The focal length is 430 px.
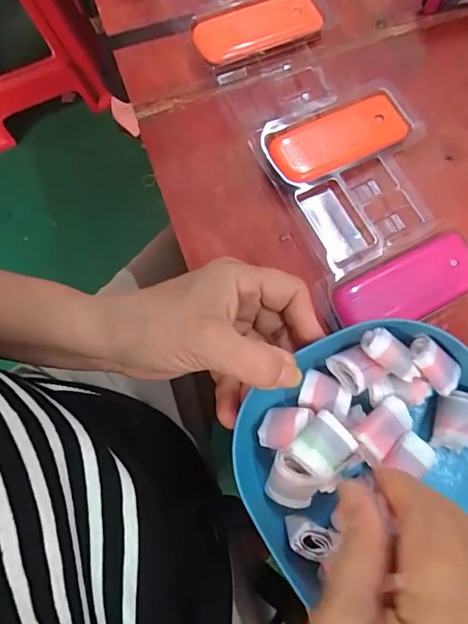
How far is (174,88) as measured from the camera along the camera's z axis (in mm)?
366

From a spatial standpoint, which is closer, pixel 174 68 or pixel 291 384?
pixel 291 384

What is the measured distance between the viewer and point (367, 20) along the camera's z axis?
37.1 cm

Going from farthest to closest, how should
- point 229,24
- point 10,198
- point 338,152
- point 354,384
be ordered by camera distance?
point 10,198
point 229,24
point 338,152
point 354,384

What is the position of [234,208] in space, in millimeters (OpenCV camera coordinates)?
(1, -78, 338)

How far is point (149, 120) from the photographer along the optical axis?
1.203 ft

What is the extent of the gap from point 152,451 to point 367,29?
39.1 centimetres

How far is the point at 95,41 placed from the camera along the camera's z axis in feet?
2.997

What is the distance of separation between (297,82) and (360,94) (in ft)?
0.168

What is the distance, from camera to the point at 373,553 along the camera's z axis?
15.8 centimetres

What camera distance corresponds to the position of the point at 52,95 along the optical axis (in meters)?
1.095

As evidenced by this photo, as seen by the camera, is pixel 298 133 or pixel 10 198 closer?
pixel 298 133

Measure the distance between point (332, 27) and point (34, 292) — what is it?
31.4 cm

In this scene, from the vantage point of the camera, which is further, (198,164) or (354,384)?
(198,164)

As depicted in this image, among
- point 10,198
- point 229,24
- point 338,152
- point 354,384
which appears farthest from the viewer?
point 10,198

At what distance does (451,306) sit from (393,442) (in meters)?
0.116

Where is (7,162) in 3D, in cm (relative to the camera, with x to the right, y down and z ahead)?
(-70.9, -46.8, 145.6)

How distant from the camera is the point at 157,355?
21.8 cm

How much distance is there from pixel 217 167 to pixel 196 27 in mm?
119

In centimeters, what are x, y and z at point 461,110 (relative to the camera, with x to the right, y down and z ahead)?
(18.0, -15.8, 33.7)

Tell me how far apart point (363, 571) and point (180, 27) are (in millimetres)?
410

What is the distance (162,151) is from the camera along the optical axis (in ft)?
1.173

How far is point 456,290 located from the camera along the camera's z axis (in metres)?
0.287
